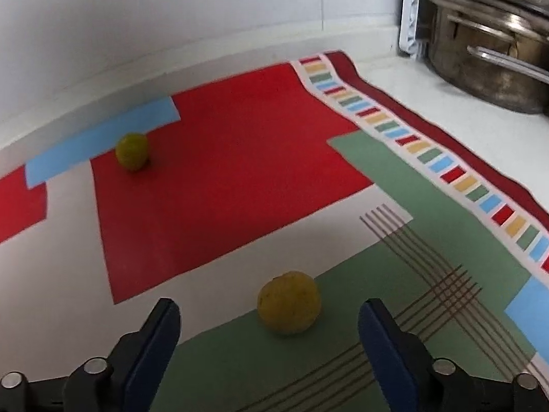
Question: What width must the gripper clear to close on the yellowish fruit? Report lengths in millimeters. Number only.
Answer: 28

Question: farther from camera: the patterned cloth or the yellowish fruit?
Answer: patterned cloth

